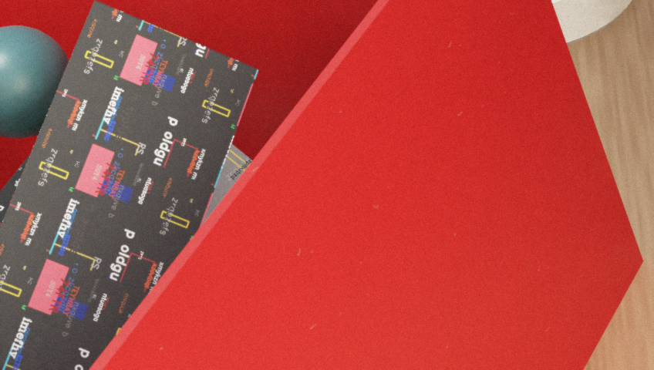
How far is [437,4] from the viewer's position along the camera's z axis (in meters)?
0.672

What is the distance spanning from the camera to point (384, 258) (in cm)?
65.3

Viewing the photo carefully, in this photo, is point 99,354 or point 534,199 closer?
point 99,354

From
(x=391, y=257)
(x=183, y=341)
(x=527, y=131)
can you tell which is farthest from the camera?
(x=527, y=131)

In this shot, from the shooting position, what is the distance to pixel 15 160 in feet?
3.380

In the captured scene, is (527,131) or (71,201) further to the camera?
(527,131)

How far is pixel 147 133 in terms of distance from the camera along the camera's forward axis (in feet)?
2.299

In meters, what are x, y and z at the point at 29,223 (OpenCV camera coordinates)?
(-0.114, 0.015, 0.676)

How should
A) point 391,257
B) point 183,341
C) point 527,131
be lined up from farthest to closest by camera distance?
point 527,131, point 391,257, point 183,341

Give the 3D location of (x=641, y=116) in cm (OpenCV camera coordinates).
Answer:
(16.2, -3.5, 91.1)

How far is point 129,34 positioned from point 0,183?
342 millimetres

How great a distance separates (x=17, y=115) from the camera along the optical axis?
2.646ft

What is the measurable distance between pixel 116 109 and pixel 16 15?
9.91 inches

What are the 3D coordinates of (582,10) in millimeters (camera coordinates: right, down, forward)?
(141, -96, 972)

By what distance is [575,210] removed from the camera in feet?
2.521

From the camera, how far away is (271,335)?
60.1cm

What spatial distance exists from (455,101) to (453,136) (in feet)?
0.044

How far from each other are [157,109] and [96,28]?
41mm

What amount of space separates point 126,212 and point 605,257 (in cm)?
22.9

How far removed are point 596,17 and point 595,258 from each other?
0.758 ft

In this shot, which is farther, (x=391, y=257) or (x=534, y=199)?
(x=534, y=199)

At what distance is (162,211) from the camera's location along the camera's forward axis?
27.28 inches

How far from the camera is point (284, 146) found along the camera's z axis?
1.972 feet
